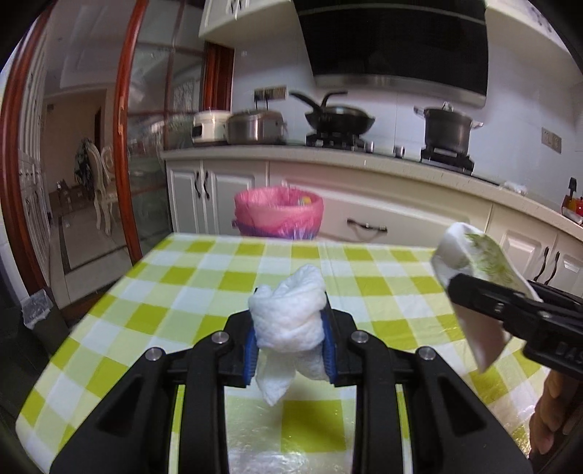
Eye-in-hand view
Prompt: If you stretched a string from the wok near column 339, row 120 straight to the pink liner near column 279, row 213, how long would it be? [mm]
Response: Measured point to point, the wok near column 339, row 120 and the pink liner near column 279, row 213 are 509 mm apart.

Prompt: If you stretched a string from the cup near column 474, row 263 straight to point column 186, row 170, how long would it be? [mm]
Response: Measured point to point, the cup near column 474, row 263 and point column 186, row 170 are 1183 mm apart.

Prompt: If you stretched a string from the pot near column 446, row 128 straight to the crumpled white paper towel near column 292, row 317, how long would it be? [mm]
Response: Measured point to point, the pot near column 446, row 128 and the crumpled white paper towel near column 292, row 317 are 848 mm apart.

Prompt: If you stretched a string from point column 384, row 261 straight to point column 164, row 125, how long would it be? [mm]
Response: Measured point to point, point column 384, row 261 and point column 164, row 125 are 1505 mm apart.

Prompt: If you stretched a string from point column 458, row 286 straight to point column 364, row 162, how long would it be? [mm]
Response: Measured point to point, point column 458, row 286 and point column 364, row 162 are 539 mm apart.

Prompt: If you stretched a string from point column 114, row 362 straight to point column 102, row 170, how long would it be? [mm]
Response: Measured point to point, point column 114, row 362 and point column 102, row 170 are 2532 mm apart.

